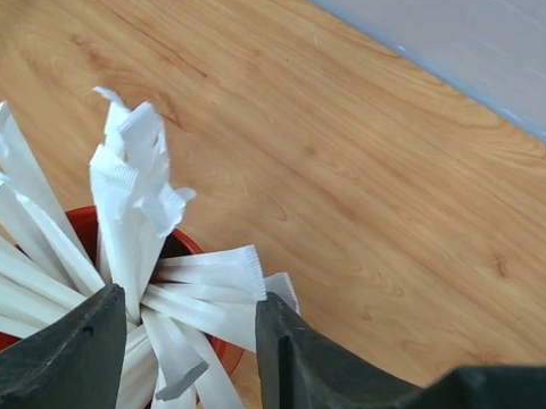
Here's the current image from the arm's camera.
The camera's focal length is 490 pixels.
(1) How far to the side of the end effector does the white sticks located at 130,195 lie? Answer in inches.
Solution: 0.7 left
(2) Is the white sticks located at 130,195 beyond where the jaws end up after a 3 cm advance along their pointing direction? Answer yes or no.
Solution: no
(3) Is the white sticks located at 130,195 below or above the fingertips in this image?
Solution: above
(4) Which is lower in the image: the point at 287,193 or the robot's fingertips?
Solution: the robot's fingertips
